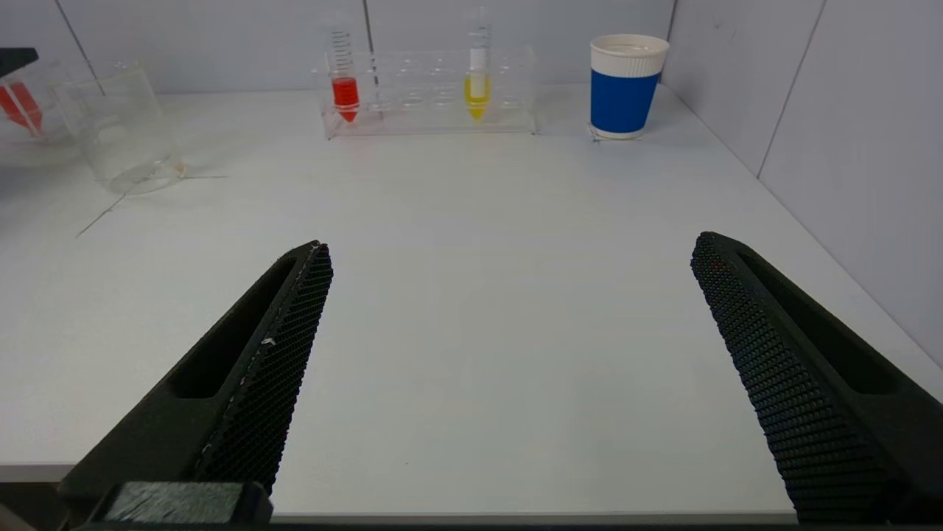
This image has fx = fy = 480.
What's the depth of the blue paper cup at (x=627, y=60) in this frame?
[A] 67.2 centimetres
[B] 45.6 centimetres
[B]

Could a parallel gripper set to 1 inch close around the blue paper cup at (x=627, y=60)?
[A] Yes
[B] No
[B]

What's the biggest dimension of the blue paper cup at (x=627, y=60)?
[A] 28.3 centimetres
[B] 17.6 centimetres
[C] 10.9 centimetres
[C]

